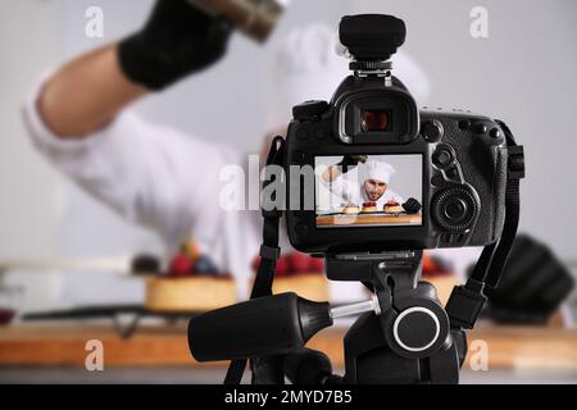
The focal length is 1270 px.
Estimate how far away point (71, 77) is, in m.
2.024
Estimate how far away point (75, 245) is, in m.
2.502
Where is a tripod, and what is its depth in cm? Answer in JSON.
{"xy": [368, 344], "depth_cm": 93.6}
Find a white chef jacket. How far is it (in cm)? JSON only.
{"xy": [164, 186], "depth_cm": 231.5}
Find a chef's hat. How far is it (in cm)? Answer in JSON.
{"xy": [322, 72], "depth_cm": 190.9}
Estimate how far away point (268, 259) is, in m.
0.958
